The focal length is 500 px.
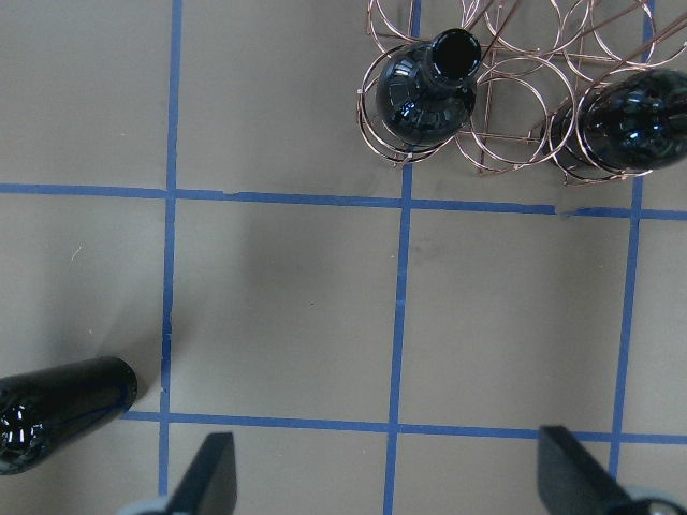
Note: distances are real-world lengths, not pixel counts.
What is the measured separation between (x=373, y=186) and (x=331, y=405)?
9.31 inches

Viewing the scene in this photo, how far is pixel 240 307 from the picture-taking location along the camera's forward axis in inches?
20.60

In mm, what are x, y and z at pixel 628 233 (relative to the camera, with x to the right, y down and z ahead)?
(289, -22, 514)

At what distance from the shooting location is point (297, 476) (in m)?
0.535

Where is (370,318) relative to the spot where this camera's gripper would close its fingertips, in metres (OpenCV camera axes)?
(0.011, 0.007, 0.363)

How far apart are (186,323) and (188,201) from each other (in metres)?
0.129

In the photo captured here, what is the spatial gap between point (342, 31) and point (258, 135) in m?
0.136

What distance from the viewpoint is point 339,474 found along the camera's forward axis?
0.535 meters

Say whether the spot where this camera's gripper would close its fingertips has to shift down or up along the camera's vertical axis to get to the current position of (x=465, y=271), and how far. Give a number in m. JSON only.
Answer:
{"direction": "up", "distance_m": 0.042}

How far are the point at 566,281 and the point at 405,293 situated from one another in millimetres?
169

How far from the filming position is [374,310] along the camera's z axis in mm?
522

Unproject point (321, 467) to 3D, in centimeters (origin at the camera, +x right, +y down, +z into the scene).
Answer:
(-3.1, 23.0, 53.4)

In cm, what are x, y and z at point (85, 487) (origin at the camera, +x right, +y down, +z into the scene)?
(-28.9, 25.5, 53.8)

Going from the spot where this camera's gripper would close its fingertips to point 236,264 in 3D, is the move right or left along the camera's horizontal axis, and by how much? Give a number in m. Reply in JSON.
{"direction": "left", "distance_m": 0.130}

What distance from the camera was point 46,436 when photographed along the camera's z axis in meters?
0.364

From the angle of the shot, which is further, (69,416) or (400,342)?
(400,342)

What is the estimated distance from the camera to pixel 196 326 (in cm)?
52.5

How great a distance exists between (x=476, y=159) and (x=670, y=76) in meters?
0.194

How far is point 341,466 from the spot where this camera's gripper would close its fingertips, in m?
0.411

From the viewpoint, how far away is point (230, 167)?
1.684ft

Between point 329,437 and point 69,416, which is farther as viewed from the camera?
point 329,437

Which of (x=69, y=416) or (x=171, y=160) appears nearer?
(x=69, y=416)

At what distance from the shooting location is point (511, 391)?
0.527 meters

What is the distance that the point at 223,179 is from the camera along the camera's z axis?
51.4cm

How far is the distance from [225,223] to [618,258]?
0.411 metres
